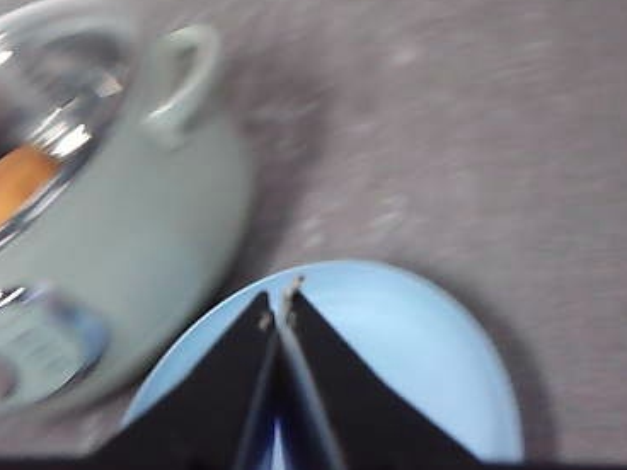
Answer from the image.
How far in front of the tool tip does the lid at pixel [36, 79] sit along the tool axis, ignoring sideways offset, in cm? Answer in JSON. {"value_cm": 36.7}
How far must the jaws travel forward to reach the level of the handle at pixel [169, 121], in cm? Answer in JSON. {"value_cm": 25.0}
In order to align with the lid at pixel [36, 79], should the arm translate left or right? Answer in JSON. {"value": "left"}
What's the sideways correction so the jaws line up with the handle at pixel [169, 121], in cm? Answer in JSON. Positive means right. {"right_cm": -5.4}
